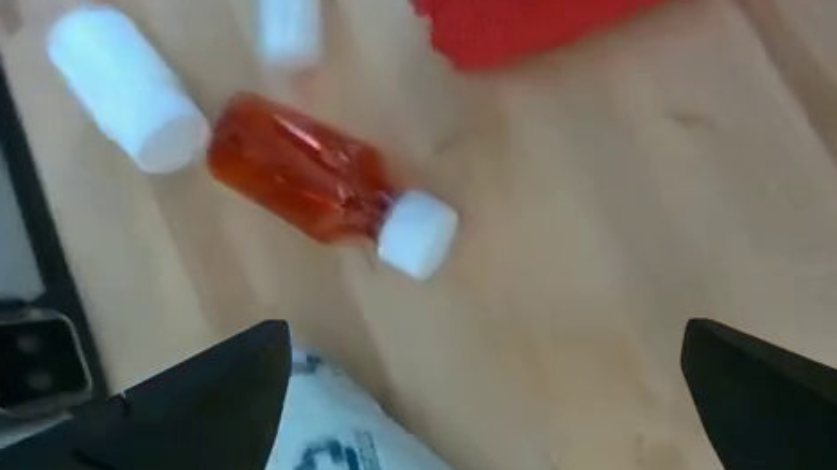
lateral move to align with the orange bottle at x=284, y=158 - left by 73 mm
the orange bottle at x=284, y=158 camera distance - 222 mm
